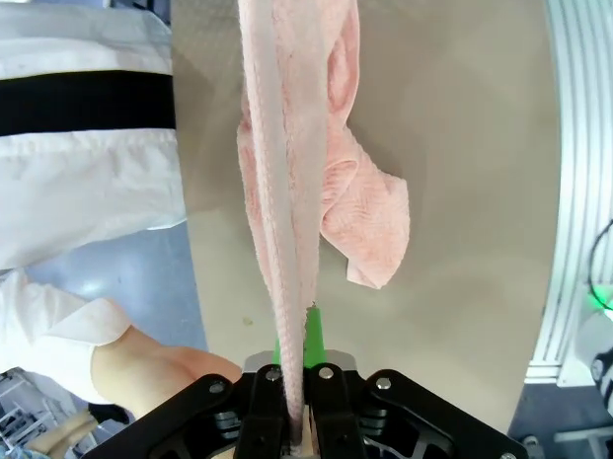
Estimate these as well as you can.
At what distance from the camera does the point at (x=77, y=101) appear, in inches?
15.4 in.
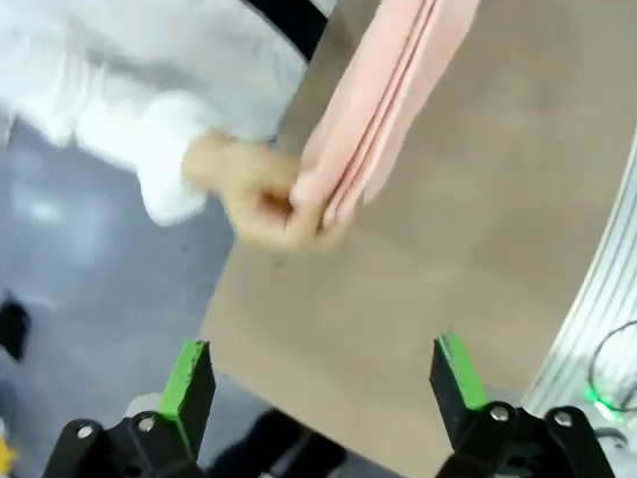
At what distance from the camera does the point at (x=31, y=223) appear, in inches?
90.1 in.
